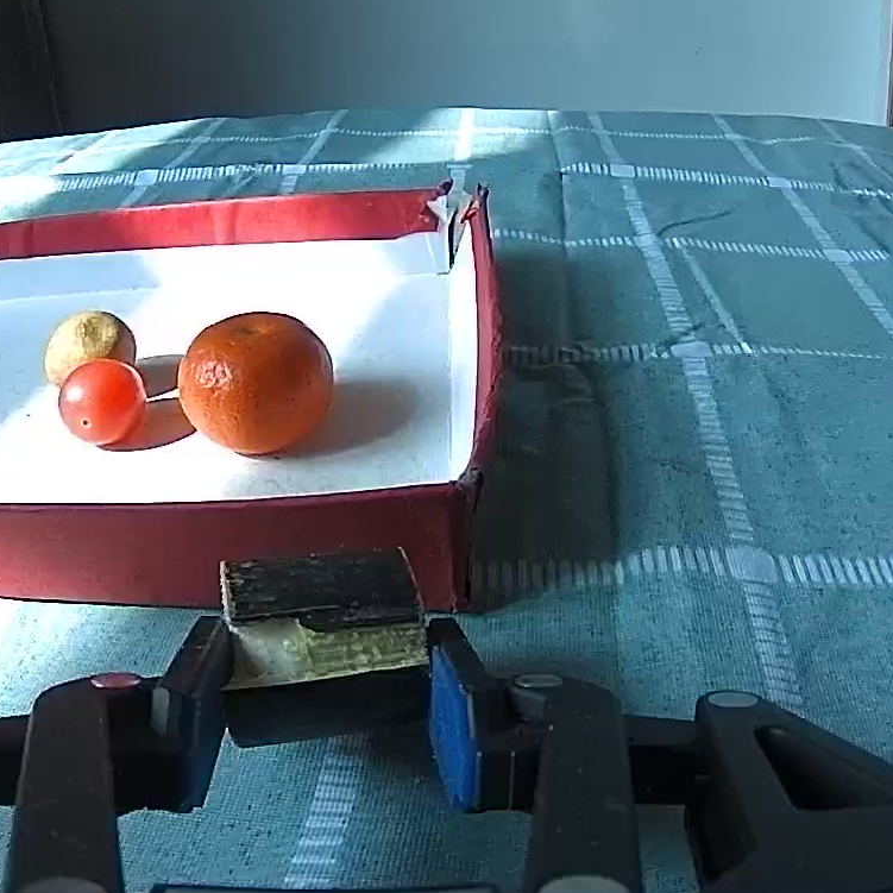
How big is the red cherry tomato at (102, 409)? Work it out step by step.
Actual span ≈ 2.5 cm
Endpoints: (102, 359), (102, 444)
Apparent span = 444 − 359 = 85 px
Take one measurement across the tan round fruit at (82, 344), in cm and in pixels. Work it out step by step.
Actual span ≈ 3.0 cm
Endpoints: (44, 356), (130, 330)
Apparent span = √((130 − 44)² + (356 − 330)²) = 90 px
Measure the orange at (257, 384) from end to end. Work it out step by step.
Actual span ≈ 4.3 cm
Endpoints: (178, 384), (332, 384)
Apparent span = 332 − 178 = 154 px
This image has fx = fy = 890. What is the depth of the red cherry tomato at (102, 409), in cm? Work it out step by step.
Distance from the camera = focal length × actual span / apparent span = 890 × 2.5 / 85 = 26.2 cm
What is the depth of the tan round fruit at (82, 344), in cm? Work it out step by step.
Distance from the camera = focal length × actual span / apparent span = 890 × 3.0 / 90 = 29.7 cm
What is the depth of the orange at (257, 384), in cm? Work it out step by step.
Distance from the camera = focal length × actual span / apparent span = 890 × 4.3 / 154 = 24.9 cm
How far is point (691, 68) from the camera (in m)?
0.929
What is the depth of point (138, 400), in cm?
26.0
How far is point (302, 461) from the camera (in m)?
0.250
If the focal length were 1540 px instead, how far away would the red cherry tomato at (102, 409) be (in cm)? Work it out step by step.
Distance from the camera = focal length × actual span / apparent span = 1540 × 2.5 / 85 = 45.3 cm
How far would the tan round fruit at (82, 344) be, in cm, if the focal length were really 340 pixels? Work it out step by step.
Distance from the camera = focal length × actual span / apparent span = 340 × 3.0 / 90 = 11.3 cm
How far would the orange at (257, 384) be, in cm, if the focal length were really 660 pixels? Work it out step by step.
Distance from the camera = focal length × actual span / apparent span = 660 × 4.3 / 154 = 18.4 cm
